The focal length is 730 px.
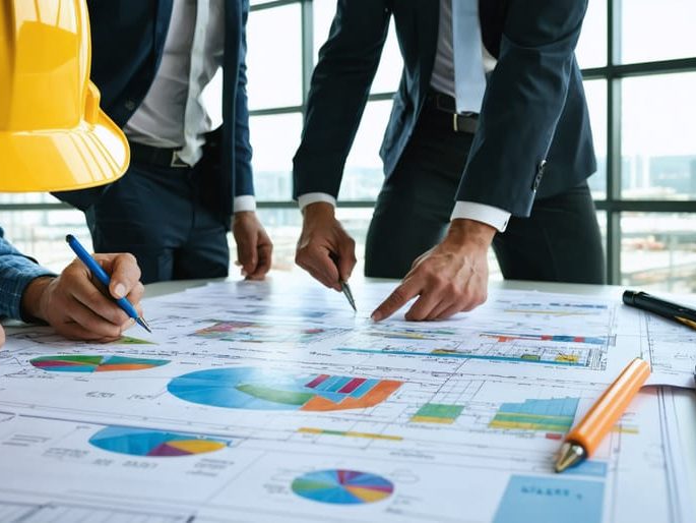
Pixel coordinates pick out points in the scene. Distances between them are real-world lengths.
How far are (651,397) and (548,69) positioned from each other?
2.86 ft

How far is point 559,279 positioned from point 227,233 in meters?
0.96

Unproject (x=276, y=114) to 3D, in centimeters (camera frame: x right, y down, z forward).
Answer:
(-57, -117, 578)

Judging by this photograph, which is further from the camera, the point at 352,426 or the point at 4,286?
the point at 4,286

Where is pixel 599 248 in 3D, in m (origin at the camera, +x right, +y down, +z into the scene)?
(0.64, -0.03, 1.87)

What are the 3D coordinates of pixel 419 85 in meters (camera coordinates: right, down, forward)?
(0.17, -0.43, 1.78)

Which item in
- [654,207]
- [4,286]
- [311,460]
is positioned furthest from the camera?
[654,207]

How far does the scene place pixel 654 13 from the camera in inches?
175

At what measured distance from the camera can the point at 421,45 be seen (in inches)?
68.4

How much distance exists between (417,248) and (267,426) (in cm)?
126

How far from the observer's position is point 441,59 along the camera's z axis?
1.81 meters

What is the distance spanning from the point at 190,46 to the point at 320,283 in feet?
2.56

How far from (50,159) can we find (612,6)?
4.33 meters

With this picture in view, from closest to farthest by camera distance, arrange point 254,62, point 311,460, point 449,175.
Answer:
point 311,460, point 449,175, point 254,62

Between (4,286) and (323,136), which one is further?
(323,136)

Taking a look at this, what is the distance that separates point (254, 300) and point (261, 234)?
470 millimetres

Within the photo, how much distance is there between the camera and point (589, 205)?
1871mm

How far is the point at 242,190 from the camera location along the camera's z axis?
2.08 m

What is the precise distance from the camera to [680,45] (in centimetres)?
436

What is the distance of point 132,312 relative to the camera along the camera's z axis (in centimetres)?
110

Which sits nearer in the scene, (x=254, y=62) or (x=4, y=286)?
(x=4, y=286)

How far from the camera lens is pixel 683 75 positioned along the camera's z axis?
4.41m

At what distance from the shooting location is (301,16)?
18.3 feet
